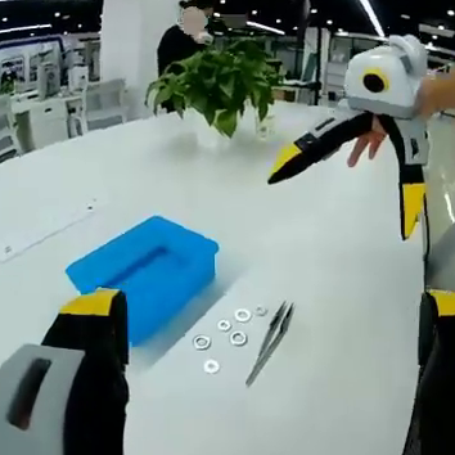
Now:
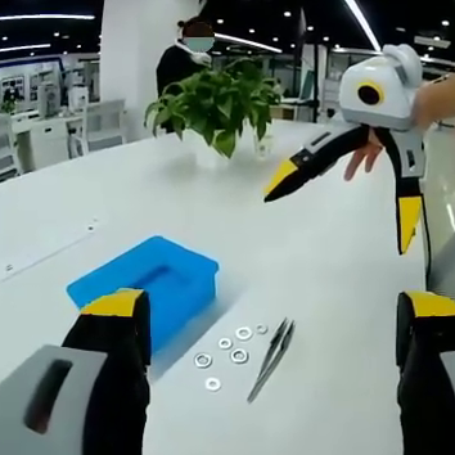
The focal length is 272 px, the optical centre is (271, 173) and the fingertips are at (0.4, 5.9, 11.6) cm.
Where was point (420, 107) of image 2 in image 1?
[425, 97]
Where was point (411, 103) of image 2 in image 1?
[416, 92]
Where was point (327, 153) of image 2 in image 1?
[330, 138]
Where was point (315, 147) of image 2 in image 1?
[319, 132]
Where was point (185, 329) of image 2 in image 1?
[184, 310]
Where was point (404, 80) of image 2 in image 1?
[409, 69]
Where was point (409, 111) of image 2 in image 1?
[413, 100]
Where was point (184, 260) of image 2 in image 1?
[183, 240]
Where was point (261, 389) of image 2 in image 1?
[259, 373]
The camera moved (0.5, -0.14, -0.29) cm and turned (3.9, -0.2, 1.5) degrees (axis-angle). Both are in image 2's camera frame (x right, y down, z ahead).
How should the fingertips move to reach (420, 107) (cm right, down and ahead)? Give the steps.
Same point in image 1: (425, 97)
Lens distortion: too large to triangulate
Depth by eye ≈ 26.5 cm
Right of the camera ≈ 16.7 cm
Down from the camera ≈ -7.4 cm
From the fingertips = (right, down, depth) - fingertips = (16.7, -7.4, 26.5) - (0.4, 5.9, 11.6) = (16.3, -13.3, 14.9) cm
Between the fingers? no
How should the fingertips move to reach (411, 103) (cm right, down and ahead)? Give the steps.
Same point in image 1: (416, 92)
Lens distortion: too large to triangulate
Depth by eye ≈ 23.4 cm
Right of the camera ≈ 13.7 cm
Down from the camera ≈ -6.8 cm
From the fingertips = (right, down, depth) - fingertips = (13.7, -6.8, 23.4) - (0.4, 5.9, 11.6) = (13.3, -12.7, 11.8) cm
Between the fingers? no
